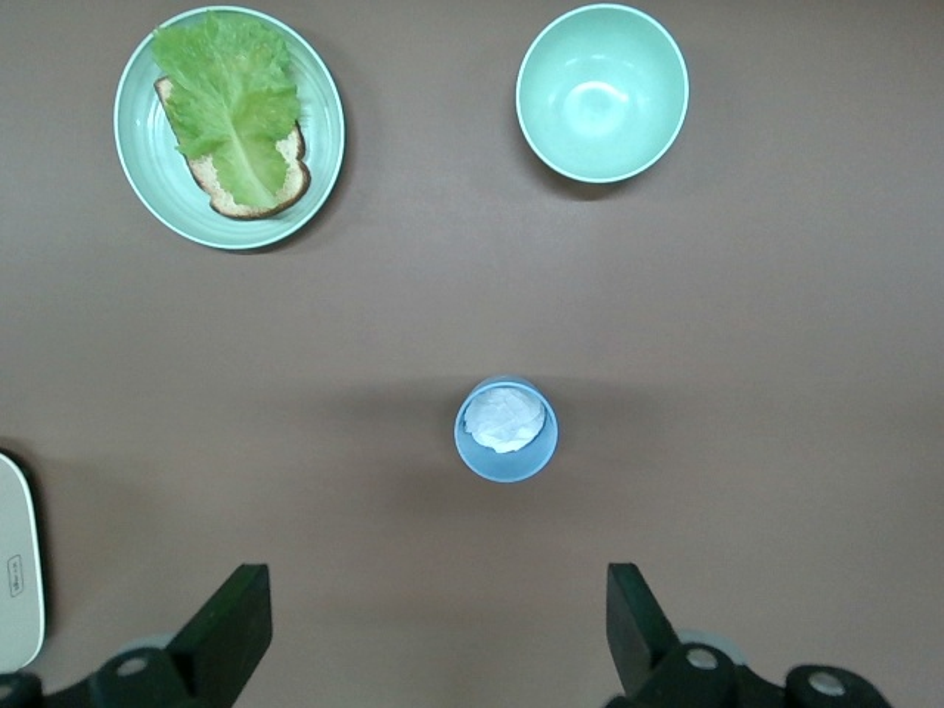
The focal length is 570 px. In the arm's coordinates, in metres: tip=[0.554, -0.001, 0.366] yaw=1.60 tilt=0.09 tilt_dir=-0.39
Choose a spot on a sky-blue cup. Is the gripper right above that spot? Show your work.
Sky-blue cup: pixel (493, 465)
Spot straight below the gripper: (480, 358)
Error right in the image ≈ 0.012 m
Error up in the image ≈ -0.078 m
Image right, in the arm's axes = (cos(yaw), sin(yaw)) = (cos(1.60), sin(1.60)) = (-0.029, 1.000)
Image up, in the arm's axes = (-sin(yaw), cos(yaw)) = (-1.000, -0.029)
Move = error right · image right + error up · image up = 0.012 · (-0.029, 1.000) + (-0.078) · (-1.000, -0.029) = (0.078, 0.014) m
Target = tip + move = (0.554, -0.001) + (0.078, 0.014) = (0.632, 0.013) m
Length of the move = √(0.078² + 0.014²) = 0.079 m
Lined up (within 0.02 m)? 0.079 ≥ 0.02, so no
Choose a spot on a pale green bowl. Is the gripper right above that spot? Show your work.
Pale green bowl: pixel (601, 96)
Spot straight below the gripper: (480, 358)
Error right in the image ≈ 0.110 m
Error up in the image ≈ 0.228 m
Image right, in the arm's axes = (cos(yaw), sin(yaw)) = (cos(1.60), sin(1.60)) = (-0.029, 1.000)
Image up, in the arm's axes = (-sin(yaw), cos(yaw)) = (-1.000, -0.029)
Move = error right · image right + error up · image up = 0.110 · (-0.029, 1.000) + 0.228 · (-1.000, -0.029) = (-0.231, 0.103) m
Target = tip + move = (0.554, -0.001) + (-0.231, 0.103) = (0.323, 0.102) m
Length of the move = √((-0.231)² + 0.103²) = 0.253 m
Lined up (within 0.02 m)? 0.253 ≥ 0.02, so no
